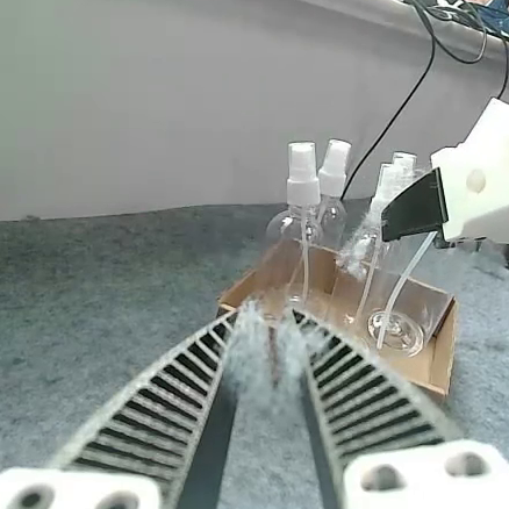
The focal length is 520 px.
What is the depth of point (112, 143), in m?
0.490
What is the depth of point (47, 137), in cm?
44.9
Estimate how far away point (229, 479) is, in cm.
27.1
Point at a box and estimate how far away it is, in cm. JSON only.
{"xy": [429, 368], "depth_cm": 40.4}
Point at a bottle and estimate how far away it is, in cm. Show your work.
Pixel: (284, 280)
Edge pixels: (268, 228), (321, 233)
Size in pixels = √((321 - 268)² + (233 - 228)²) = 53 px
True size ≈ 3.8 cm
Distance = focal length × true size / size in pixels = 520 × 3.8 / 53 = 37.3 cm
